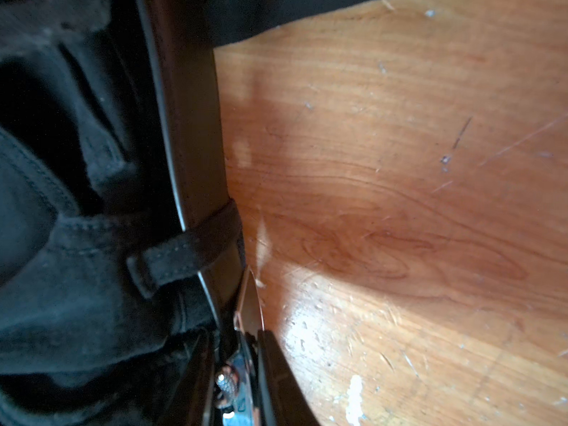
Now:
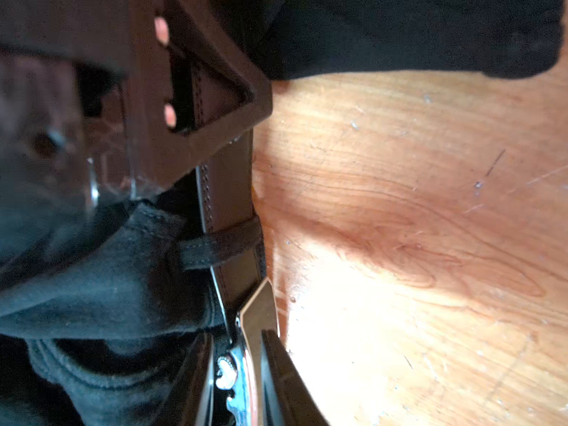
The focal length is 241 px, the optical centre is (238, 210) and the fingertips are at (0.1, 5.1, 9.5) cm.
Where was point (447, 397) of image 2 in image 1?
[431, 397]
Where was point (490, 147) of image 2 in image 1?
[454, 116]
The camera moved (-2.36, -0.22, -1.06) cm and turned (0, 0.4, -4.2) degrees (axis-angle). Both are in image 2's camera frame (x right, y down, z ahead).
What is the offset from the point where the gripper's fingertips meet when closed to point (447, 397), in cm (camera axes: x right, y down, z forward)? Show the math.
Same point in image 1: (431, 397)
Lens distortion: small
Without the rotation = (431, 397) rotated by (0, -0.4, 4.2) degrees = (414, 410)
Parallax in x = 414 - 447 = -33 px
Pixels from centre = 414 - 238 = 176 px
Depth = (focal length * move right - pixels from centre * move ahead) / parallax = (241 * (-2.36) - 176 * (-1.06)) / (-33) = (-568.76 - (-186.56)) / (-33) = -382.2 / (-33) = 11.6 cm
Right of the camera: about 10.1 cm
Down from the camera: about 8.4 cm
Offset = (right, down, depth) - fingertips = (10.1, 8.4, 11.6) - (0.1, 5.1, 9.5) = (10.0, 3.3, 2.1) cm
Between the fingers? no
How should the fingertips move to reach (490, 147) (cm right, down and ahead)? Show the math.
Same point in image 1: (454, 116)
Lens distortion: small
Without the rotation = (454, 116) rotated by (0, -0.4, 4.2) degrees = (457, 133)
Parallax in x = 457 - 490 = -33 px
Pixels from centre = 457 - 238 = 219 px
Depth = (focal length * move right - pixels from centre * move ahead) / parallax = (241 * (-2.36) - 219 * (-1.06)) / (-33) = (-568.76 - (-232.14)) / (-33) = -336.62 / (-33) = 10.2 cm
Right of the camera: about 10.7 cm
Down from the camera: about -2.5 cm
Offset = (right, down, depth) - fingertips = (10.7, -2.5, 10.2) - (0.1, 5.1, 9.5) = (10.6, -7.6, 0.7) cm
Between the fingers? no
